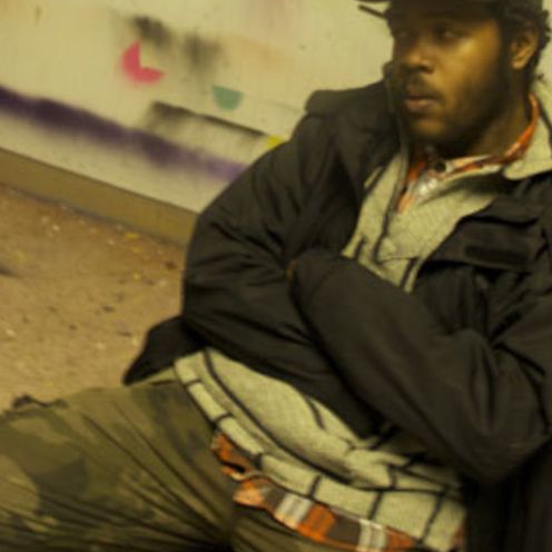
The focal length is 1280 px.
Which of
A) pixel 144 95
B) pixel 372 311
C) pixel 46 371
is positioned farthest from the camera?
pixel 144 95

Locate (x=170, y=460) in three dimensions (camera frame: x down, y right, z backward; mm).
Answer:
(316, -180, -2182)

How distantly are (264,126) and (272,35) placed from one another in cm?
29

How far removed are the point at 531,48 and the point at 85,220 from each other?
94.7 inches

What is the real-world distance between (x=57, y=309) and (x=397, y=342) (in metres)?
1.95

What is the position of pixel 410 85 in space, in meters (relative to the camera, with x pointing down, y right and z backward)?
(-0.32, 0.23, -2.18)

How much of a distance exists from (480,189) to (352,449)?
1.60 feet

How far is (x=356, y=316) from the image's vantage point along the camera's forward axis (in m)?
2.06

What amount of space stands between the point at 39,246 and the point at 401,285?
86.4 inches

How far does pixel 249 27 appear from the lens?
12.8 feet

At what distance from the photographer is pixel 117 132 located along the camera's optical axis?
4.25m

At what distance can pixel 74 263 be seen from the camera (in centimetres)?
408

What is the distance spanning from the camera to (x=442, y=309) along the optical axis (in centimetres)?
213

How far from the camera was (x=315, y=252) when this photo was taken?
86.2 inches

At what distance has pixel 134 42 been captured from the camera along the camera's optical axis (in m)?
4.11

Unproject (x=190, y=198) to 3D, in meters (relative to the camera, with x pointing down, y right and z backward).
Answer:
(-0.25, -0.28, -4.21)

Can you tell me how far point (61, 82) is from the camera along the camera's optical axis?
14.1 ft

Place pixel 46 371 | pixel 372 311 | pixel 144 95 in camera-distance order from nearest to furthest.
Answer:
pixel 372 311, pixel 46 371, pixel 144 95

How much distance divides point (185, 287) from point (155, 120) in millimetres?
1967

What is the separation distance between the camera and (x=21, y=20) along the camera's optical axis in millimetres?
4277

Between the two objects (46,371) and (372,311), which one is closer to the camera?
(372,311)

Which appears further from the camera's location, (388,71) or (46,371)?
(46,371)
